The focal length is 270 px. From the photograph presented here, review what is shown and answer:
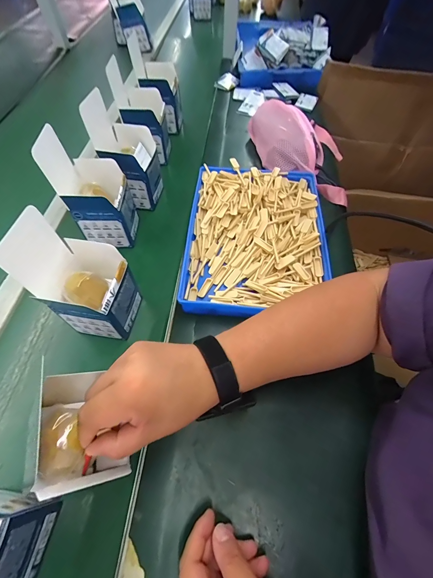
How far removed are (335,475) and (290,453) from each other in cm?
5.7

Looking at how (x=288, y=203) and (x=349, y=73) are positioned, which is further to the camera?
(x=349, y=73)

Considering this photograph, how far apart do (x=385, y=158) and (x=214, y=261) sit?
86.8 cm

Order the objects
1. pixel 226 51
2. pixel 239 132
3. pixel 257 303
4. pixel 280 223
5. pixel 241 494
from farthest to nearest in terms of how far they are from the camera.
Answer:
pixel 226 51 > pixel 239 132 > pixel 280 223 > pixel 257 303 > pixel 241 494

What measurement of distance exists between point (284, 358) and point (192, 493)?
7.62 inches

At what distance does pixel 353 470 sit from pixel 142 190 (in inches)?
21.40

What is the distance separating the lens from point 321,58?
744 millimetres

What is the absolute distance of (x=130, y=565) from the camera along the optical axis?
276 mm

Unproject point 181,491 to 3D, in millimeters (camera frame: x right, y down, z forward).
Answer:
(-41, 233, 308)

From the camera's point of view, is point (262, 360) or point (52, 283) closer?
point (262, 360)

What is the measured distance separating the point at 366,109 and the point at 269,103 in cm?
49.8

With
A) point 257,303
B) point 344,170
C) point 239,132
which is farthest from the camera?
point 344,170

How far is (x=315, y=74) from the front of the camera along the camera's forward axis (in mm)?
752

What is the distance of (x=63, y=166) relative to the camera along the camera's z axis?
40.8 centimetres

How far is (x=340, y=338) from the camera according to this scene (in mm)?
272

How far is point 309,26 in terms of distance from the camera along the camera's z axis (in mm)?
817

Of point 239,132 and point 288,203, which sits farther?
point 239,132

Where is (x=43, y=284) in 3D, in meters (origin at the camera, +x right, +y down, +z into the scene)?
(-0.207, -0.005, 0.321)

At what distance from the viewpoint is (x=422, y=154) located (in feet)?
2.97

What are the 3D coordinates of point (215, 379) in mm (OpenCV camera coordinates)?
(-1, 86, 253)

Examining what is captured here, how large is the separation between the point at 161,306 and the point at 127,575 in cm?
31.3

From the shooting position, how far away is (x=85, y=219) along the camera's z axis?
1.426 feet

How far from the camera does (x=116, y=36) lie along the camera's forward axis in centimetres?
91.3
